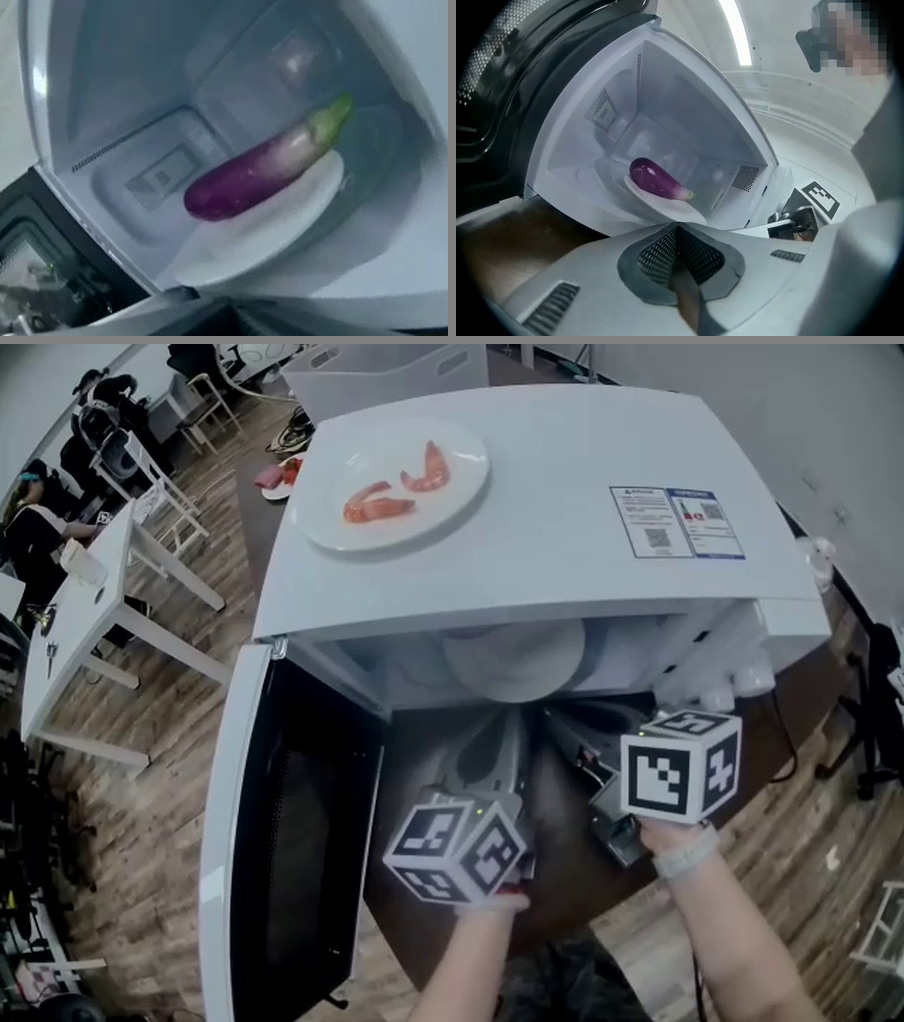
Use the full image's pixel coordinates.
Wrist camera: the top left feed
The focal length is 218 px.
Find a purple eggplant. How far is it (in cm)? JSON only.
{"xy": [264, 167], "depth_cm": 16.5}
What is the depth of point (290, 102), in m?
0.305
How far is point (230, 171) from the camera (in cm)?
18.2
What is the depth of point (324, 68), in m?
0.243
